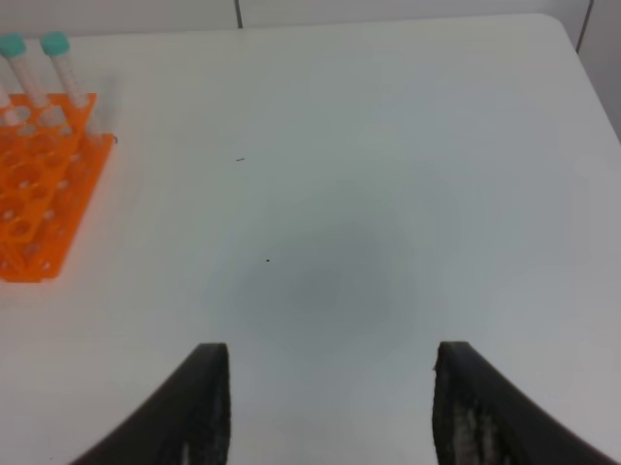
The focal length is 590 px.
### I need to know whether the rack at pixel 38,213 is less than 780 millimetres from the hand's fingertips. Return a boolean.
True

